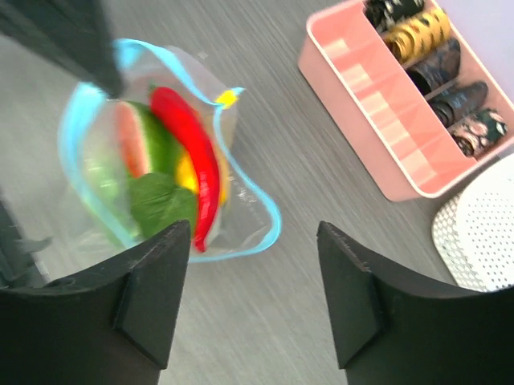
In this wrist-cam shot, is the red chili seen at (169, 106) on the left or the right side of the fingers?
Left.
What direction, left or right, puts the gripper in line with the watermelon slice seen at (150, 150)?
Left.
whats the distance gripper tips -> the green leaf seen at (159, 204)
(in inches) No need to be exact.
5 inches.
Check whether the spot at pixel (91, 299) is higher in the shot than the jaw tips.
No.
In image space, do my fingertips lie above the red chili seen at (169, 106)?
No.
